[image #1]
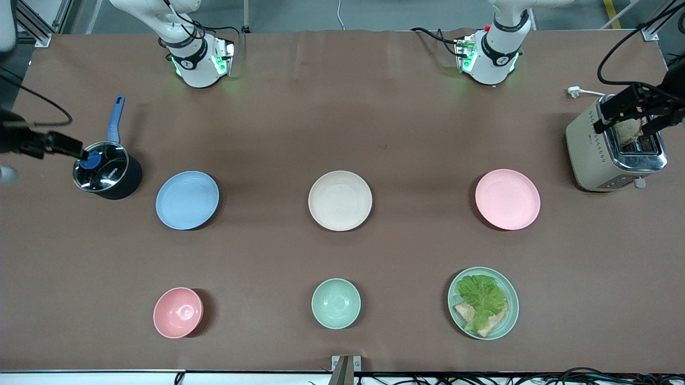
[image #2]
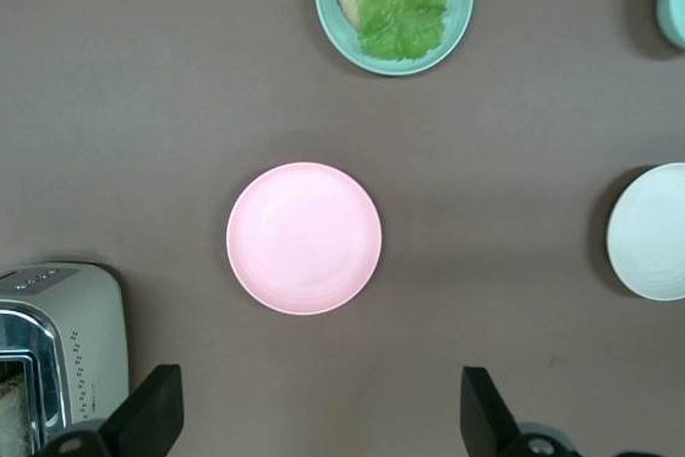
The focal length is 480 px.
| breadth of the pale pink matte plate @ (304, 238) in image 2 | 8.0 in |
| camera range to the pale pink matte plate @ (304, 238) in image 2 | 25.0 in |
